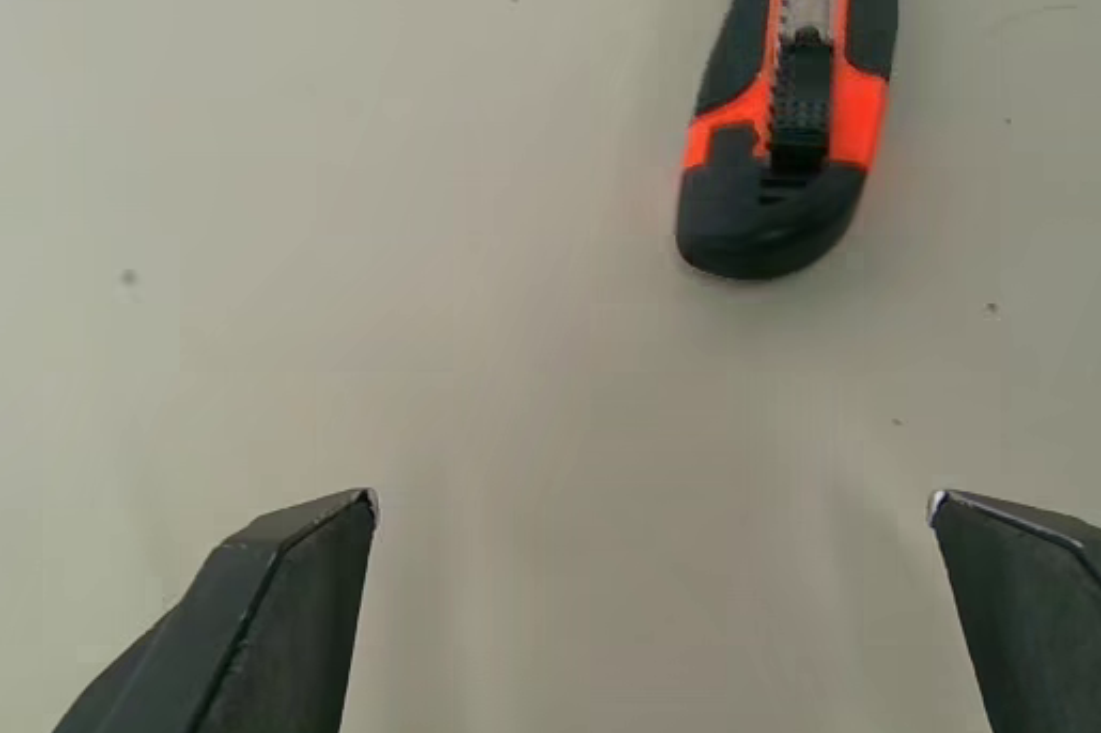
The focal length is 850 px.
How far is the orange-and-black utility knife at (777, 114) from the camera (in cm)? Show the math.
Real size ≈ 3.7 cm
Opposite edges: (698, 101), (879, 131)
Size in the image = sqrt((879 - 698)^2 + (131 - 101)^2) = 183 px
Distance = focal length * real size / size in the image = 850 * 3.7 / 183 = 17.2 cm
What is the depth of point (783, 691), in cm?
14.9
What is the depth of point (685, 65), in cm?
19.4
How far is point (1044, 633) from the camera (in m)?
0.08
